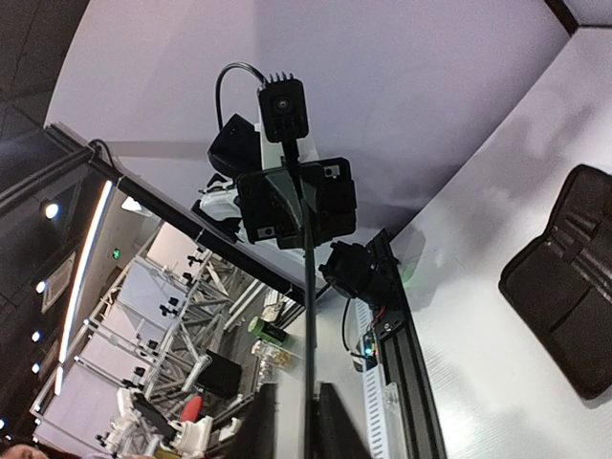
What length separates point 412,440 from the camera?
14.40 inches

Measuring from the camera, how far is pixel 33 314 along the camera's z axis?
3.78m

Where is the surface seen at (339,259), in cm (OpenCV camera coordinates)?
(7.3, 5.1, 56.0)

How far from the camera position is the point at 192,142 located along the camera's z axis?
2.362 ft

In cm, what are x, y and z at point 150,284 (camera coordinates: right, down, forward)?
(-210.5, 78.2, 432.9)

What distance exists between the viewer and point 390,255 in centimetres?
69.3

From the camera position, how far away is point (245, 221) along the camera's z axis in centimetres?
29.4

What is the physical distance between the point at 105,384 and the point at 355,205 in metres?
4.59

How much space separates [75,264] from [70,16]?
374.1 centimetres

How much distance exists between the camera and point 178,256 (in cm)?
465.9

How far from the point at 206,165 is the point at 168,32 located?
12.95 inches

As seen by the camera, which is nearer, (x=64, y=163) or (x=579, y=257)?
(x=579, y=257)

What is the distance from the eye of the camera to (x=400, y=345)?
1.682 feet

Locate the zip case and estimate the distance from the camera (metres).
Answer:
(564, 287), 0.293 metres

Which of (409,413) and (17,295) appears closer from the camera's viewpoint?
(409,413)

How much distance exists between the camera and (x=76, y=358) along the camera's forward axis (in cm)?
350.5

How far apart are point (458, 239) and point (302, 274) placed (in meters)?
0.44

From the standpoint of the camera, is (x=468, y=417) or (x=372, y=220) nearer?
(x=468, y=417)
